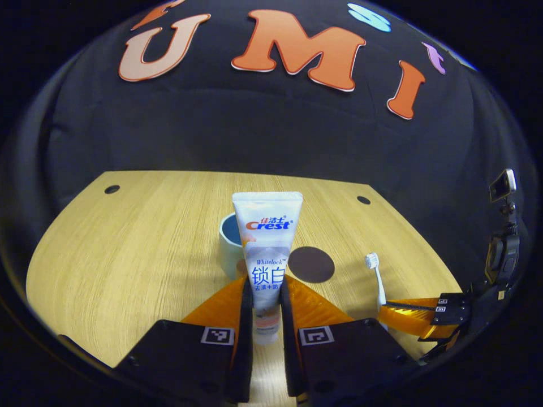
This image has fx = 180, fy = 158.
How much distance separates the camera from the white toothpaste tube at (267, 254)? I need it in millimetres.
Depth: 103 millimetres.
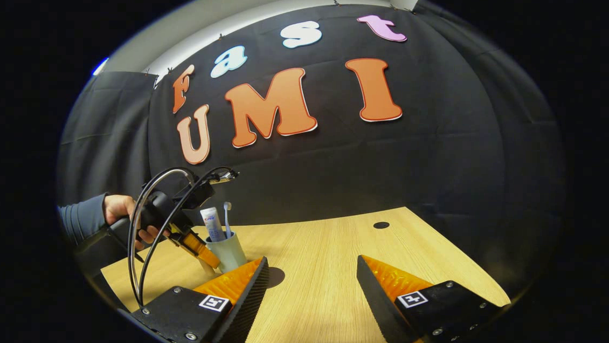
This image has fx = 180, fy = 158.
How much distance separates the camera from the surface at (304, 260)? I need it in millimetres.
Depth: 394 millimetres.
